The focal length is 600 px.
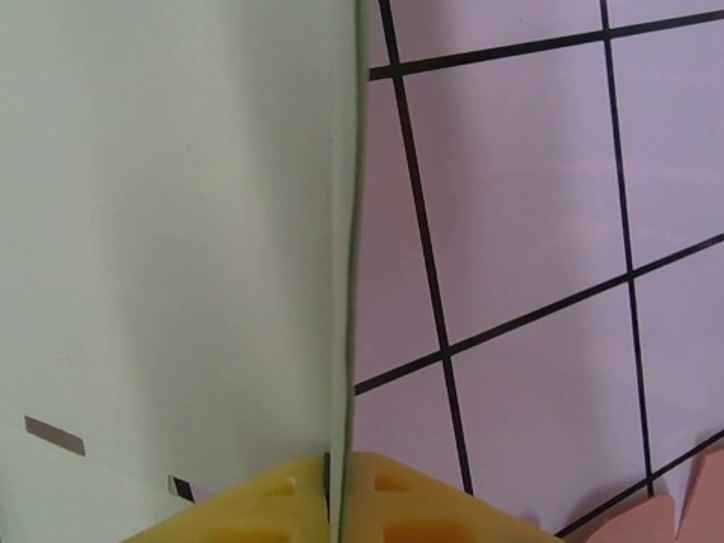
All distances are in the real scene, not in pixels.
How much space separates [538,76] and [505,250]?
0.216ft

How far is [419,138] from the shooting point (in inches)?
8.02

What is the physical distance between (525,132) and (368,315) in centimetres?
9.2

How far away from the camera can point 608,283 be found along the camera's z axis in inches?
10.14

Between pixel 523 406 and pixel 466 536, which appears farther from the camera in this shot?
pixel 523 406

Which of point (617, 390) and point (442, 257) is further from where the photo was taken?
point (617, 390)

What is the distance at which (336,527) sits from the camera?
0.068 metres

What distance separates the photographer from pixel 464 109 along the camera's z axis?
0.211m

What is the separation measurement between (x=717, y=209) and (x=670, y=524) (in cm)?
14.9

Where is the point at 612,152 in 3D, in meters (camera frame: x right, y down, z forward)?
(0.102, -0.049, 0.250)

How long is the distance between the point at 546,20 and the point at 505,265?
9.2 cm

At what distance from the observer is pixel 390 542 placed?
0.069 metres

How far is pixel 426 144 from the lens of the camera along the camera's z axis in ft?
0.673

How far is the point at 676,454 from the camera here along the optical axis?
0.965 feet

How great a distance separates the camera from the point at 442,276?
21.4 centimetres

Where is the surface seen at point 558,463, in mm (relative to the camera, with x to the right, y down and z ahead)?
(82, 80, 255)

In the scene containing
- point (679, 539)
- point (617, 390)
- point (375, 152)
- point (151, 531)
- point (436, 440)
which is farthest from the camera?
point (679, 539)

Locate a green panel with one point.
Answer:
(142, 174)
